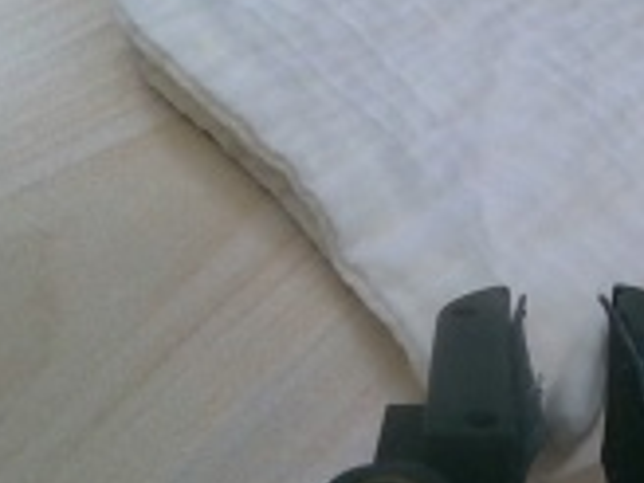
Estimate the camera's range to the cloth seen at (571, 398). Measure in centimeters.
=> 11.6 centimeters
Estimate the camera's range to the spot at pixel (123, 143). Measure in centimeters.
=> 17.4 centimeters
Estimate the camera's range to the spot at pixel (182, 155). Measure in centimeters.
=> 17.2 centimeters
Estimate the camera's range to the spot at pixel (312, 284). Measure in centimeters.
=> 15.2 centimeters
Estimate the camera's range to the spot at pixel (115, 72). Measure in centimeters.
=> 18.6 centimeters
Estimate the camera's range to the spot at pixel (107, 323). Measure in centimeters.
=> 14.9 centimeters
